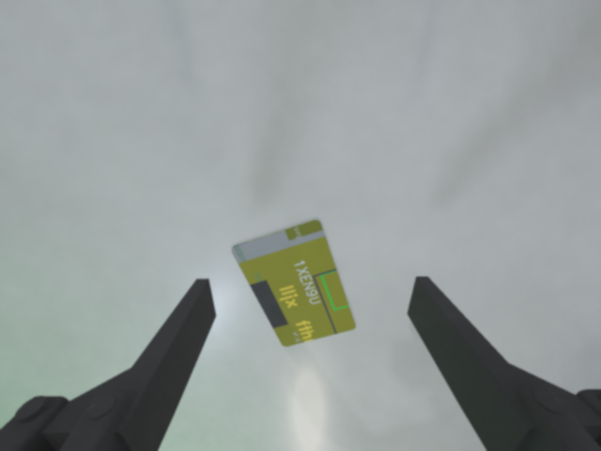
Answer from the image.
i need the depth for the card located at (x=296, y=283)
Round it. 14 centimeters.
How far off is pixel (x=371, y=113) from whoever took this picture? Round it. 10 centimeters.
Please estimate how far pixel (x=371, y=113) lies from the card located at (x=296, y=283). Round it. 10 centimeters.
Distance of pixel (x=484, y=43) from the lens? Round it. 9 centimeters.
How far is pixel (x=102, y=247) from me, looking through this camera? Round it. 13 centimeters.
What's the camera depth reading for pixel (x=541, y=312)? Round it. 15 centimeters.
